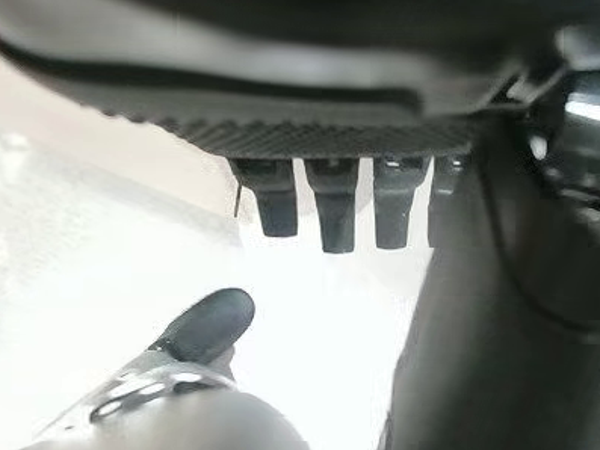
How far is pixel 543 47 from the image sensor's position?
0.146ft

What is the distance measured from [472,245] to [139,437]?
0.259 ft

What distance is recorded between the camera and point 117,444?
0.093 metres

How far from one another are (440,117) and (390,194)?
0.245 feet

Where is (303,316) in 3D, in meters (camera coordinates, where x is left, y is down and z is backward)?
(-0.004, 0.134, -0.671)

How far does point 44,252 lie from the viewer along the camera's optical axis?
631 millimetres

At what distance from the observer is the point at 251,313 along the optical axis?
2.126 feet

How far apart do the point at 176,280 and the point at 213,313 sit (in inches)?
2.78

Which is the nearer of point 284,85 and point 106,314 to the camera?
point 284,85

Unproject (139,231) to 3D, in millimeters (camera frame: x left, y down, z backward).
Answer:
(201, 13, -651)

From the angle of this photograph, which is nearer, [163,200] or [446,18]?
[446,18]

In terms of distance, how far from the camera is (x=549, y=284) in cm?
4.1

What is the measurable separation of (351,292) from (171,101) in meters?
0.644

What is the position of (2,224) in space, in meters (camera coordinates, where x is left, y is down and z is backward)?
(0.344, 0.005, -0.631)

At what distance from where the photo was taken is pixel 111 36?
56mm

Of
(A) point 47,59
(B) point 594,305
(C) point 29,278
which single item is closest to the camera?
(B) point 594,305

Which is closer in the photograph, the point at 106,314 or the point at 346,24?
the point at 346,24

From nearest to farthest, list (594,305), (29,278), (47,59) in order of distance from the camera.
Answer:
(594,305) < (47,59) < (29,278)

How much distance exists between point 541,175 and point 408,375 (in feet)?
0.105

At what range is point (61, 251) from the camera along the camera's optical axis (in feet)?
2.078

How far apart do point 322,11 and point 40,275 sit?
0.659 m

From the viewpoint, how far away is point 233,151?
78 millimetres

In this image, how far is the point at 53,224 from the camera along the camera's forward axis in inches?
25.16
